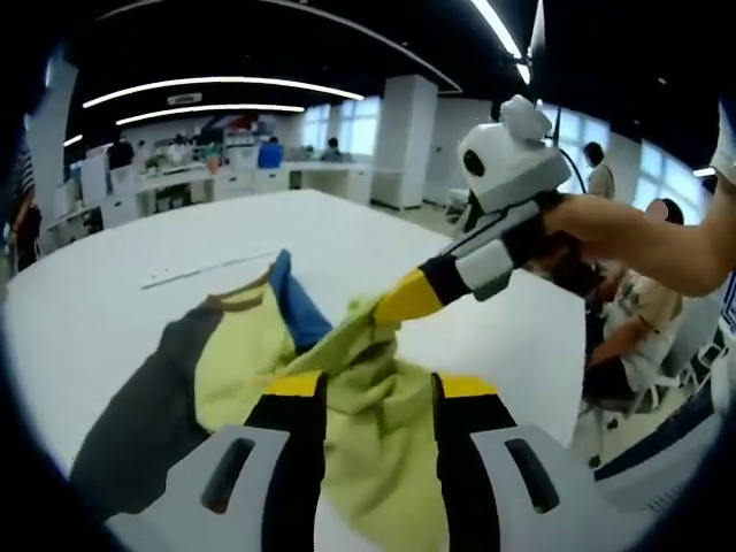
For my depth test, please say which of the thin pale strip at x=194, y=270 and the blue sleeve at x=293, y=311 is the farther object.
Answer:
The thin pale strip.
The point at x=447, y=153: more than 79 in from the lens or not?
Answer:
Yes.
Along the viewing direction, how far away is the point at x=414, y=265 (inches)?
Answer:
~19.2 in.
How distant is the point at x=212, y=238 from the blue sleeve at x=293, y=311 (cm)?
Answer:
~40.5 cm.
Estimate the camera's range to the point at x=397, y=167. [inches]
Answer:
~152.8 in.
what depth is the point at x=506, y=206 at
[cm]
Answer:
~16.1 cm.
